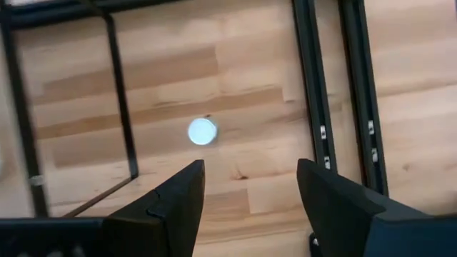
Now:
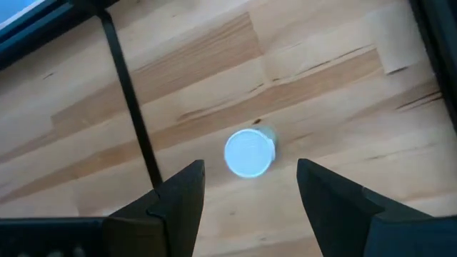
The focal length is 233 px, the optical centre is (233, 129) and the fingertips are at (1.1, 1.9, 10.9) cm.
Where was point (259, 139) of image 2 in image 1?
[208, 125]
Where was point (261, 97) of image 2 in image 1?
[213, 101]
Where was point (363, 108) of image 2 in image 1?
[270, 118]
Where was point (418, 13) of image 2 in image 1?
[303, 73]
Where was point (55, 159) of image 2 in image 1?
[41, 118]
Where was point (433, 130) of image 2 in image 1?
[301, 136]
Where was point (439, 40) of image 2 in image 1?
[308, 90]
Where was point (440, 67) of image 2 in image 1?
[307, 104]
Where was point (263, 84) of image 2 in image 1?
[216, 93]
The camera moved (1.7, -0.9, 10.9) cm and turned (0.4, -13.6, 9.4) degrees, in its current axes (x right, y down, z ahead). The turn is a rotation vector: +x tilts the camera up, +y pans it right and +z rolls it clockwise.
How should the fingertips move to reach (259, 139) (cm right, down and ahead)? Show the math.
Match in image 1: (208, 125)
Lens distortion: small
With the camera's turn undone = (208, 125) rotated by (-0.4, 13.6, -9.4) degrees = (263, 126)
Shift in y = 126 - 139 = -13 px
Pixels from centre = 126 - 129 = -3 px
Depth = (focal length · move down - pixels from centre · move ahead) / shift = (233 · (-0.9) - (-3) · 10.9) / (-13) = (-209.7 - (-32.7)) / (-13) = -177 / (-13) = 13.6 cm
Right of the camera = (x - centre x) · depth / focal length = (259 - 233) · 13.6 / 233 = 1.5 cm
Down from the camera = (y - centre y) · depth / focal length = (139 - 129) · 13.6 / 233 = 0.6 cm
From the fingertips = (right, down, depth) - fingertips = (1.5, 0.6, 13.6) - (1.1, 1.9, 10.9) = (0.4, -1.3, 2.7) cm
Would the fingertips close on that exact spot? no
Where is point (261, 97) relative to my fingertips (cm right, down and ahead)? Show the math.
Match in image 1: (213, 101)
Lens distortion: small
With the camera's turn undone = (213, 101) rotated by (-0.4, 13.6, -9.4) degrees = (264, 102)
Shift in y = 102 - 97 = 5 px, too small to triangulate
Estimated depth ≈ 18.8 cm
Right of the camera = (x - centre x) · depth / focal length = (261 - 233) · 18.8 / 233 = 2.3 cm
Down from the camera = (y - centre y) · depth / focal length = (97 - 129) · 18.8 / 233 = -2.6 cm
From the fingertips = (right, down, depth) - fingertips = (2.3, -2.6, 18.8) - (1.1, 1.9, 10.9) = (1.2, -4.5, 7.9) cm
Would the fingertips close on that exact spot? no
